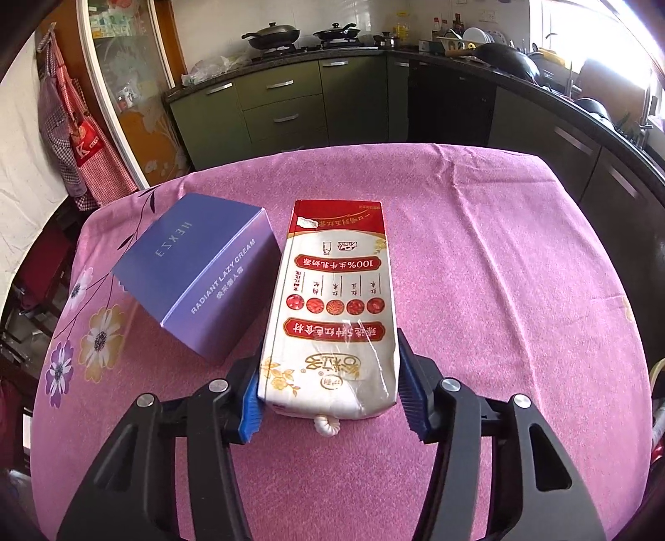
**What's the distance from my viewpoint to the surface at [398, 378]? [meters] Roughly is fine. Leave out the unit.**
0.09

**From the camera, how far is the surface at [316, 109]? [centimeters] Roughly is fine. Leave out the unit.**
127

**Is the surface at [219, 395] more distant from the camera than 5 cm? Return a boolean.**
True

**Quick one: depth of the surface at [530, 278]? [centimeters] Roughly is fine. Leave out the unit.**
14

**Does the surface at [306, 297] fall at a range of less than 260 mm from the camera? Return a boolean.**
True

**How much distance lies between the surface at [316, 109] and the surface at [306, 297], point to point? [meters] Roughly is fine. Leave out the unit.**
1.51

